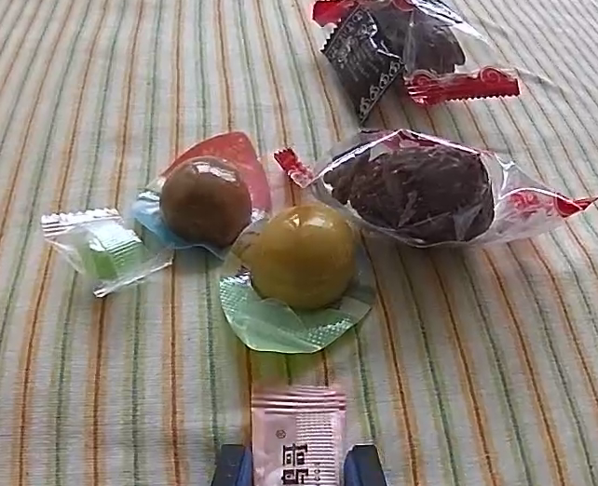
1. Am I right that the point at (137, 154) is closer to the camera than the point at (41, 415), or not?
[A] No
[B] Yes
[A]
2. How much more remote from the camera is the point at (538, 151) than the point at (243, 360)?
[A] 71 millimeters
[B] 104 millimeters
[A]
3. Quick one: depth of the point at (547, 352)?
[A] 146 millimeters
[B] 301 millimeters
[A]
